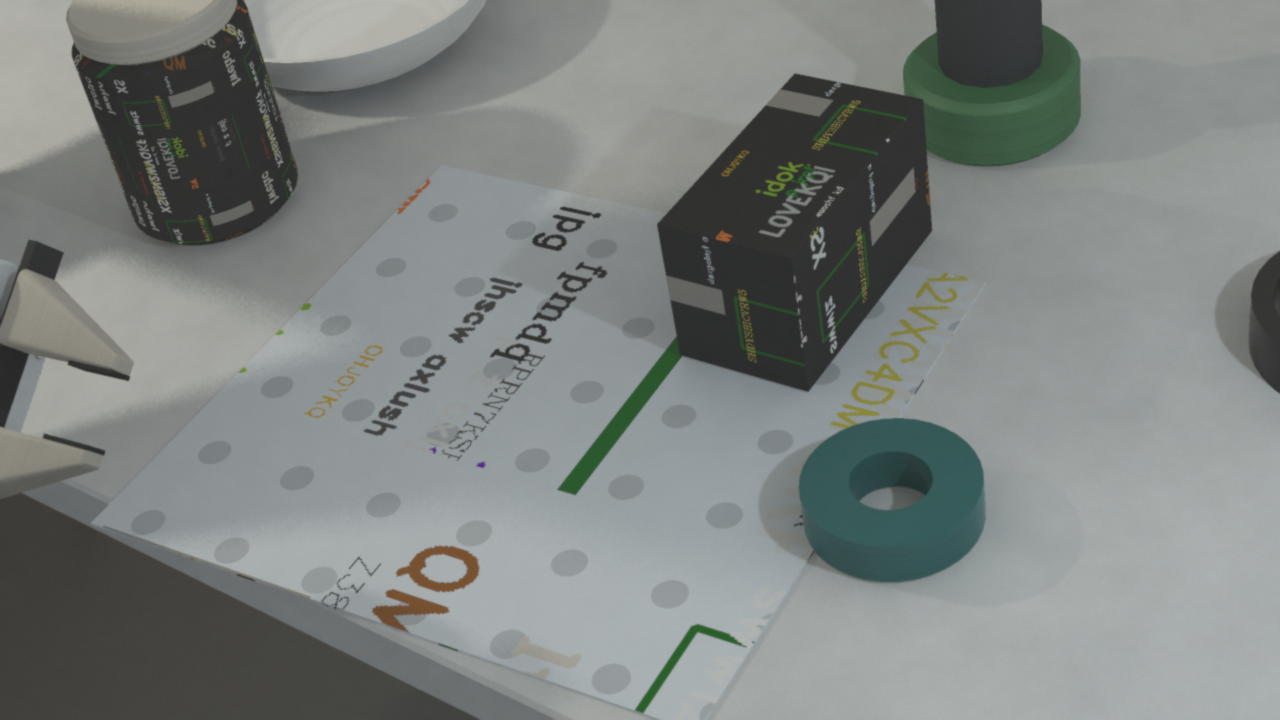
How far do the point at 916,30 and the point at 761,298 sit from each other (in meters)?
0.284

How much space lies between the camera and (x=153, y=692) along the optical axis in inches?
76.20

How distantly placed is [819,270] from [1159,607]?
194 millimetres

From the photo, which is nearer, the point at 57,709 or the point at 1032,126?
the point at 1032,126

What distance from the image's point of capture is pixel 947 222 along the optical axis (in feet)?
3.042

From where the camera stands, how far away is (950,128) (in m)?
0.945

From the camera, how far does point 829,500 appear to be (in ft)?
2.538

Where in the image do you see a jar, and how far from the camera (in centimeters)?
[184,114], 94.8 centimeters

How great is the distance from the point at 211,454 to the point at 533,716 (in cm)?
21.3

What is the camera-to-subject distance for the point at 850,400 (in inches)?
33.20

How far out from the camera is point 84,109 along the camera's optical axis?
1.118 metres

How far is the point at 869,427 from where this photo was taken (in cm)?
80.1

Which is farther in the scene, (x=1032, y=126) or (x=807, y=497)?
(x=1032, y=126)

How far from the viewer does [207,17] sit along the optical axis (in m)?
0.935

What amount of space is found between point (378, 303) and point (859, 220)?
0.764 ft

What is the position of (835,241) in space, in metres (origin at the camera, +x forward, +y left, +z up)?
(0.836, -0.080, 0.048)

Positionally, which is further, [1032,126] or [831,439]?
[1032,126]

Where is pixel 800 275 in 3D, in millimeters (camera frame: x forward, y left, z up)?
(816, -64, 34)
